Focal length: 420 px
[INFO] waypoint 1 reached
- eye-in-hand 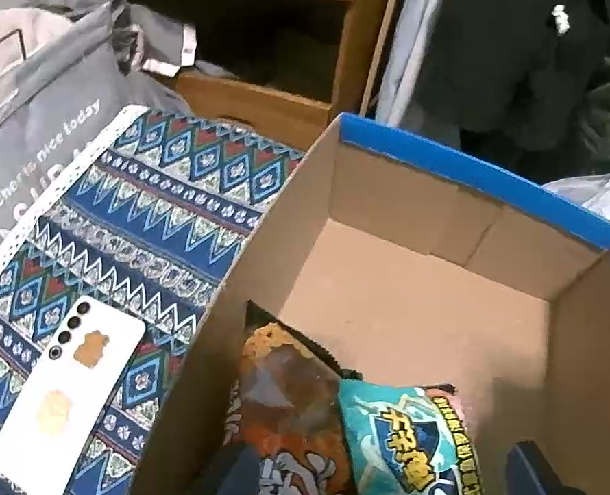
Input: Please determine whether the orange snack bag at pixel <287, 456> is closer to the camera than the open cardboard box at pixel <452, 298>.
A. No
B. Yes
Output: B
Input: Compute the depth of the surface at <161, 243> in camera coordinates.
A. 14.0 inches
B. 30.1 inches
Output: A
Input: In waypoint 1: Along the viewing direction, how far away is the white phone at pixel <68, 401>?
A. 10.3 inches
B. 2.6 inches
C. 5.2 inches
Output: A
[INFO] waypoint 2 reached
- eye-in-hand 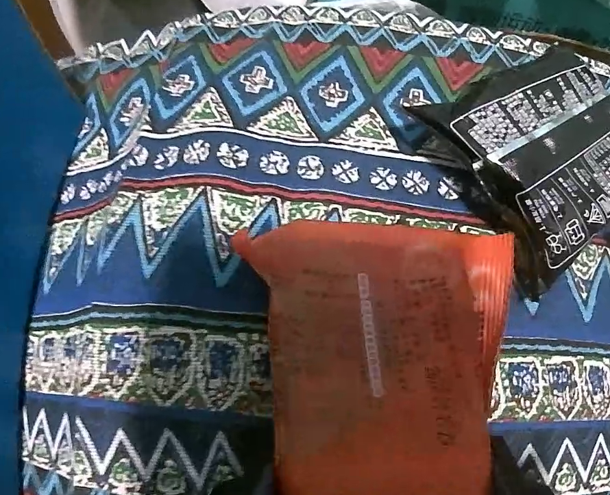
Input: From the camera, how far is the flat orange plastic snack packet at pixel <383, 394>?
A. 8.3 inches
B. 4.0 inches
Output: B
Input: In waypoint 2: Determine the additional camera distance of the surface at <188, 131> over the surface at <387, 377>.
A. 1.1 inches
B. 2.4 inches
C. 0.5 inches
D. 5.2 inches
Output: B
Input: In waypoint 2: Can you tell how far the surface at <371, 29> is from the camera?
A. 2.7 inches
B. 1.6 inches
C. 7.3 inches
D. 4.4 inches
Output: C
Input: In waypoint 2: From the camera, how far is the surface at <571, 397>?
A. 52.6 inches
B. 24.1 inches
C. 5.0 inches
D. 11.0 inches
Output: C
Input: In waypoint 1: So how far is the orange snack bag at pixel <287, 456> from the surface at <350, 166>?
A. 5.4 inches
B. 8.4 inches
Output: B
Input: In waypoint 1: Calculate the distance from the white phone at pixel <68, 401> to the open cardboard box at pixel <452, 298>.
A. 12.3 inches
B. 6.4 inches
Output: A
